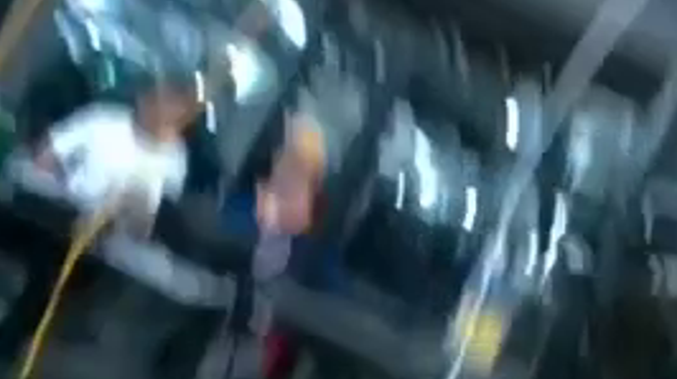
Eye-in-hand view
> Not the pixel distance, the real one: how far is the point at <54, 375> from the point at <655, 141>? Use feet. Format: JSON
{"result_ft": 8.4}
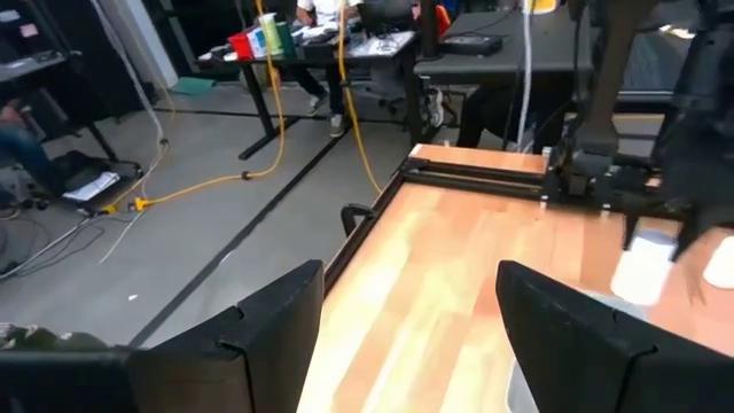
> Not the pixel distance, the real one: how far is the point at <553, 365> from the point at <44, 54>? Use feet. Format: JSON
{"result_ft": 11.3}
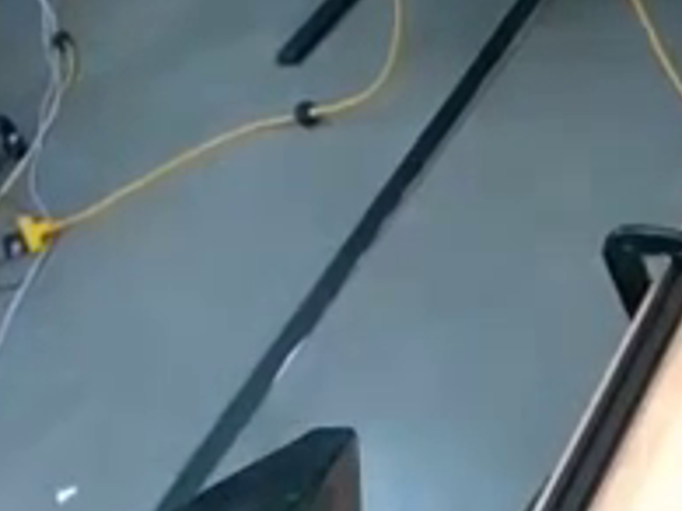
> Not the pixel distance, the real one: how far is the point at <617, 89> from the point at <47, 372>? Use feet. Format: JSON
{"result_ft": 4.8}
